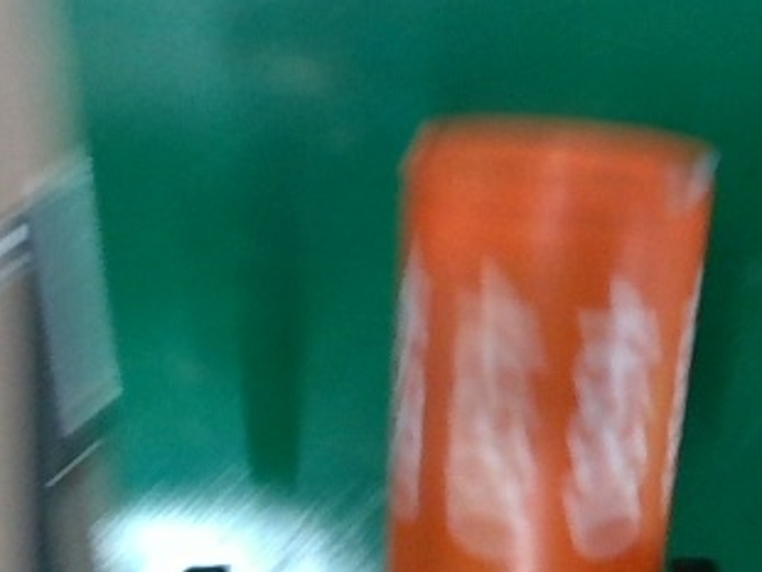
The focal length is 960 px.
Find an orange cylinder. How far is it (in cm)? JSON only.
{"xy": [551, 231], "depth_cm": 12.2}
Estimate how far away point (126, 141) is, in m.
0.152
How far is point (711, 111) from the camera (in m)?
0.155
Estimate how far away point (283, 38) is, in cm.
14.9
